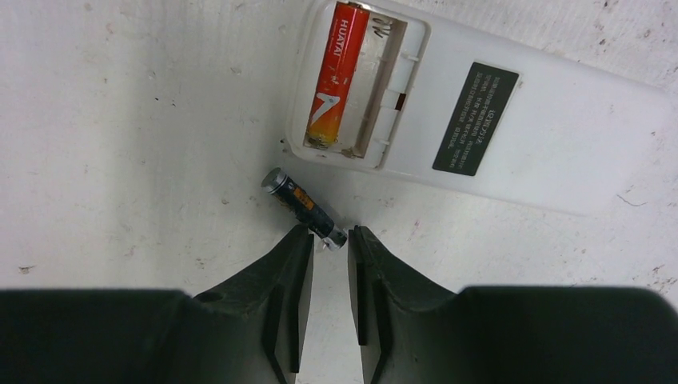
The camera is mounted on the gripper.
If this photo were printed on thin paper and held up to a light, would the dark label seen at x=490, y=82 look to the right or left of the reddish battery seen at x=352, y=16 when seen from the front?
Right.
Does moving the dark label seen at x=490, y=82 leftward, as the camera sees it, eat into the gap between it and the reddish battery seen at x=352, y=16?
Yes.
